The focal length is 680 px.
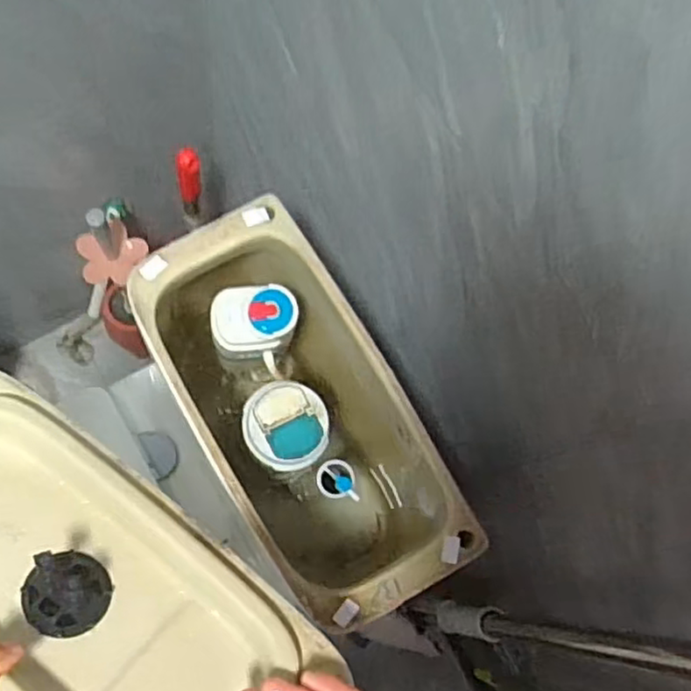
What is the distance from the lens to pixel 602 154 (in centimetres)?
39.6

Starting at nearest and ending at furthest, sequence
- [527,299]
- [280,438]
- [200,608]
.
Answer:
[200,608] → [527,299] → [280,438]

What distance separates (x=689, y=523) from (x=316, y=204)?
0.51 metres

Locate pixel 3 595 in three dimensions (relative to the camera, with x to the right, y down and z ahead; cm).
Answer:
(-23.6, 17.2, 42.6)

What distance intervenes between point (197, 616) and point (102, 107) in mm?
664

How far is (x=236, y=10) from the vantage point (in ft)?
2.37

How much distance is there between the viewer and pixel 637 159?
1.236ft

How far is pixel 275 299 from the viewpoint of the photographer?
639mm

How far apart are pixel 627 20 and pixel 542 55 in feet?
0.20

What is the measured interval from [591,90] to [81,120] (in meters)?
0.68

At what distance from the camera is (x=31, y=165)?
88.8 cm

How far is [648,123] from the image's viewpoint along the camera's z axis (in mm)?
362

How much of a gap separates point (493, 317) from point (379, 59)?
0.704ft

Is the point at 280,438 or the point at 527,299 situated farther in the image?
the point at 280,438

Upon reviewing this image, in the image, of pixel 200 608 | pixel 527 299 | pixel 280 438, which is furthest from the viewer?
pixel 280 438

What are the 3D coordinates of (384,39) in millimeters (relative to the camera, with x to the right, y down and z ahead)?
(22, -212, 527)

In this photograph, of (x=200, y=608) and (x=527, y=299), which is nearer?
(x=200, y=608)

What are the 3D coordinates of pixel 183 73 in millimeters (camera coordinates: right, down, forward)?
(-209, -330, 881)

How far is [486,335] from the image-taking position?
1.984 ft

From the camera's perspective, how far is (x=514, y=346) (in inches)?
22.48

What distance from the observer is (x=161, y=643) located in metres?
0.44

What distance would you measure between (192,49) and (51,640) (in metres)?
0.68
